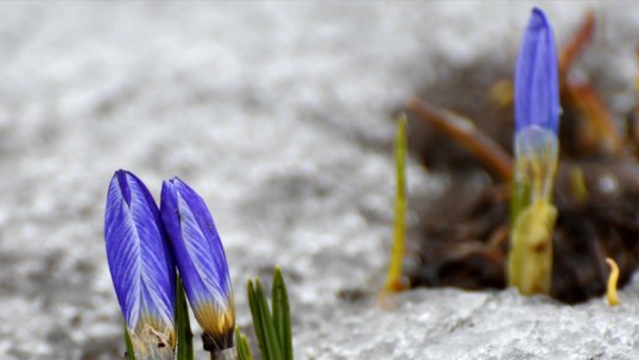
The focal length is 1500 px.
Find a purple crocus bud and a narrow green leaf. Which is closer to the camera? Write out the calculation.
Purple crocus bud: at (139, 258), depth ≈ 32.7 cm
Narrow green leaf: at (399, 209), depth ≈ 40.2 cm
Comparison: 32.7 < 40.2
Closer to the camera: purple crocus bud
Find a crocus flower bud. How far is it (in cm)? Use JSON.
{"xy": [533, 158], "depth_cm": 38.7}
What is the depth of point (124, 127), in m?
0.506
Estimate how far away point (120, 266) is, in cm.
33.1
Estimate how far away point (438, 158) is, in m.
0.489
